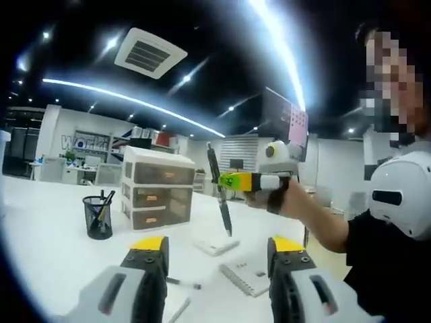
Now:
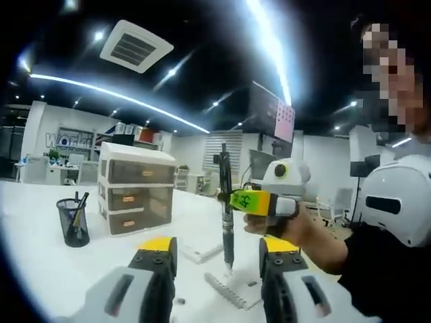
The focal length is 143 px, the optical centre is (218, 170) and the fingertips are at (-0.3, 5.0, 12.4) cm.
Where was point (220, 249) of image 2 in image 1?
[234, 244]
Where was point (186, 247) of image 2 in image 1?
[202, 243]
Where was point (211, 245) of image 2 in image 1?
[225, 241]
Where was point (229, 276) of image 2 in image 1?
[241, 267]
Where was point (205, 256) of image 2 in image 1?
[220, 249]
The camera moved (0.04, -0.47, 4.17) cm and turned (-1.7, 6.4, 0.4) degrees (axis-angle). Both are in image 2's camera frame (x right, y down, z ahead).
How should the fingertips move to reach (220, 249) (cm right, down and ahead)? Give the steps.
Same point in image 1: (234, 244)
Lens distortion: too large to triangulate
Depth ~ 32.1 cm
Right of the camera ~ 0.5 cm
Down from the camera ~ 20.0 cm
From the fingertips = (right, down, depth) - fingertips = (0.5, 20.0, 32.1) - (-0.3, 5.0, 12.4) = (0.8, 15.0, 19.7) cm
If I closed now, would that point be between the fingertips? no
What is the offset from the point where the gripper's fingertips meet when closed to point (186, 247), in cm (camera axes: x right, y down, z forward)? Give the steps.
Same point in image 1: (202, 243)
Lens distortion: too large to triangulate
Depth ~ 30.8 cm
Right of the camera ~ -7.8 cm
Down from the camera ~ 19.0 cm
From the fingertips = (right, down, depth) - fingertips = (-7.8, 19.0, 30.8) - (-0.3, 5.0, 12.4) = (-7.5, 14.0, 18.4) cm
If I closed now, would that point be between the fingertips? no
